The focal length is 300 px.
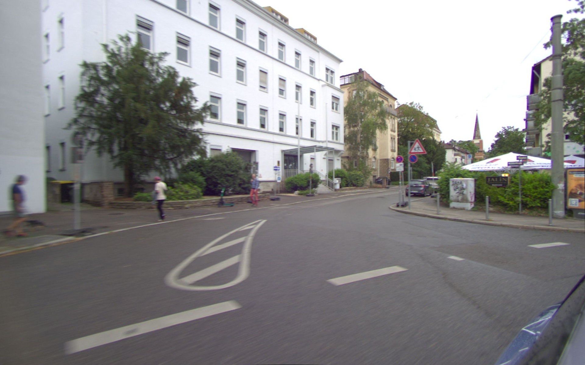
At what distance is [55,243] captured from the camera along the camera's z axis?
736 centimetres

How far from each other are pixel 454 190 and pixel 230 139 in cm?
1868

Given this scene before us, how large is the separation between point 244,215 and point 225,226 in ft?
11.7

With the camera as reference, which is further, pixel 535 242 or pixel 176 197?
pixel 176 197

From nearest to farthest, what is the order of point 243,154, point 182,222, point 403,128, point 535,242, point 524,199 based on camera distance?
point 535,242 < point 182,222 < point 524,199 < point 243,154 < point 403,128

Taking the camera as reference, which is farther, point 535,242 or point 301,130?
point 301,130

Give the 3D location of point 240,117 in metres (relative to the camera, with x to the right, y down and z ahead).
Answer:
(-4.78, -5.94, 30.32)

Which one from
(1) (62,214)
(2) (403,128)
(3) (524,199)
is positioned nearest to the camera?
(1) (62,214)

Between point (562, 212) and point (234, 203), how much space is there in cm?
1692

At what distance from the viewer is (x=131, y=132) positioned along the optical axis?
16914 millimetres

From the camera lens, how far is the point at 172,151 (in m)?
18.1

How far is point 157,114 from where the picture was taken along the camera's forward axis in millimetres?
16854

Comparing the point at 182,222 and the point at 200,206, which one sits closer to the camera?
the point at 182,222

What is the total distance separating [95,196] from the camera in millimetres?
17148

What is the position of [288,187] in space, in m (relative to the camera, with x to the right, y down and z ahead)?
(-0.02, 0.80, 29.16)

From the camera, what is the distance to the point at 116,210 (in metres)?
15.2

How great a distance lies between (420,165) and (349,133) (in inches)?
618

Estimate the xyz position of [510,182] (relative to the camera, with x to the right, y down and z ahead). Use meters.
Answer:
(11.14, 0.15, 15.22)

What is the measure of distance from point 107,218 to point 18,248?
19.5 feet

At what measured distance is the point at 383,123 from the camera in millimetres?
44733

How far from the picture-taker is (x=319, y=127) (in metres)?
39.8

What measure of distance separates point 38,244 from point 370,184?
41962 millimetres

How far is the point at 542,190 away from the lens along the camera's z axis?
14.3 metres
